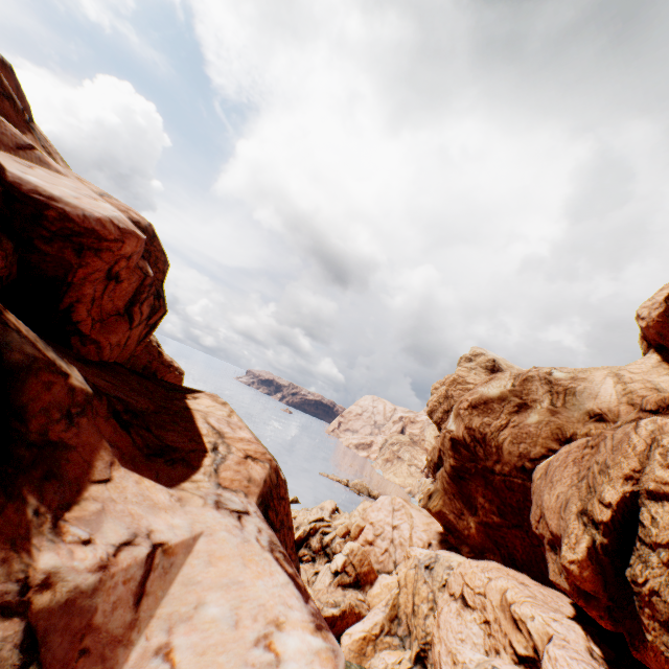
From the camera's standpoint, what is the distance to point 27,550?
5.72 metres

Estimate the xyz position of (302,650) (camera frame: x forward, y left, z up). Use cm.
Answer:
(745, 71, -704)

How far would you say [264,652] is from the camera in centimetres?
712

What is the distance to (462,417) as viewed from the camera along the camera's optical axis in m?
26.4

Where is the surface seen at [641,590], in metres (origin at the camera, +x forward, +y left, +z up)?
(11.34, -10.40, -8.66)

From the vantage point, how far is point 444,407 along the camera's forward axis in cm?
6769

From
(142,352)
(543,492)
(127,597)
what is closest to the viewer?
(127,597)

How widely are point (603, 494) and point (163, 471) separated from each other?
51.5 feet

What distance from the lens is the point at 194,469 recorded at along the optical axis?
1123cm

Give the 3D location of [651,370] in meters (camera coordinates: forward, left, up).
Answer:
(18.81, -17.84, -2.03)

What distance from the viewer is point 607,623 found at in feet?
42.8

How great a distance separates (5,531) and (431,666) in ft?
95.6

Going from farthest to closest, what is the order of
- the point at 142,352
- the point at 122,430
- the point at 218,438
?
the point at 142,352 → the point at 218,438 → the point at 122,430

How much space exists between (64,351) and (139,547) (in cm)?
802

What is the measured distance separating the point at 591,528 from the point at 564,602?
36.6 feet

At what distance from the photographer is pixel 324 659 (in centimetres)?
763

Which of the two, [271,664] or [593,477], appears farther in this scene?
[593,477]

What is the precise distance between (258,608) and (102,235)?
12.2 m

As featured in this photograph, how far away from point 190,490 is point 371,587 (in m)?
29.4

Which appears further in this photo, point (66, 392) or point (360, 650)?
point (360, 650)

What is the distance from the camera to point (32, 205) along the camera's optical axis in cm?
1039

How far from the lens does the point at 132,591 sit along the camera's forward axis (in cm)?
668
